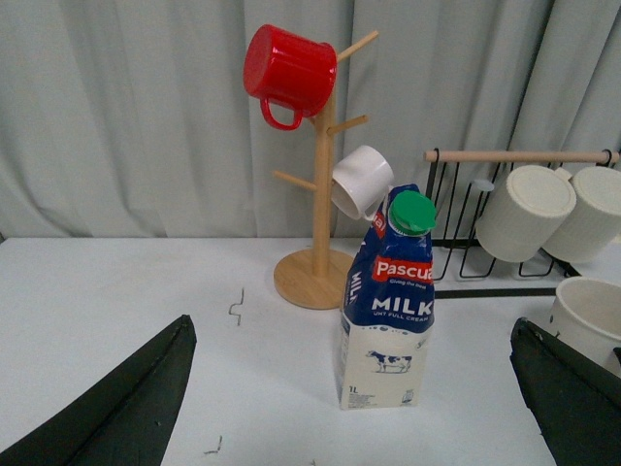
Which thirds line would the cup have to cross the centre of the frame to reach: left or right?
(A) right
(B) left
B

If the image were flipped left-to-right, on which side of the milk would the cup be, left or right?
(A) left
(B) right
A

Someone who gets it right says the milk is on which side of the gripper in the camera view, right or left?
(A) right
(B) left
A

